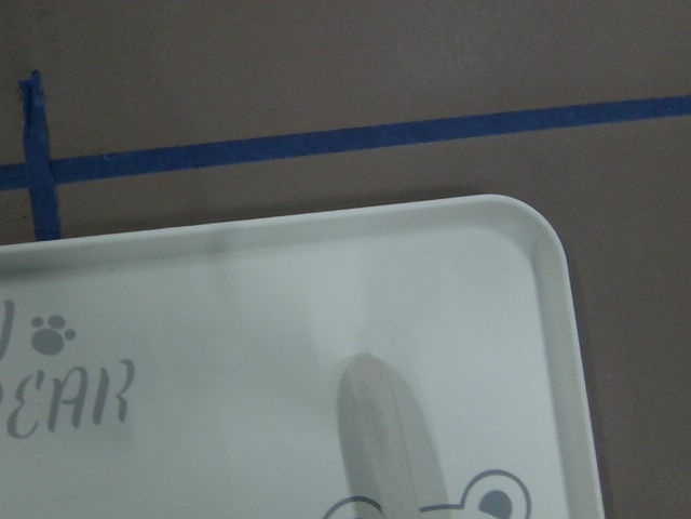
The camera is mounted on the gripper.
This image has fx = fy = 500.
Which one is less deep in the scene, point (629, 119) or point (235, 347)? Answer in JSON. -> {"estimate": "point (235, 347)"}
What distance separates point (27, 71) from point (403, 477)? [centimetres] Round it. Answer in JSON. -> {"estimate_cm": 23}
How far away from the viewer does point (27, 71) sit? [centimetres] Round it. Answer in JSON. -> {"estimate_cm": 20}
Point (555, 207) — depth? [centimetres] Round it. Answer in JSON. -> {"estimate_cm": 23}
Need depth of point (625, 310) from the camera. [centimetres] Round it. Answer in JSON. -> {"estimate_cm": 24}
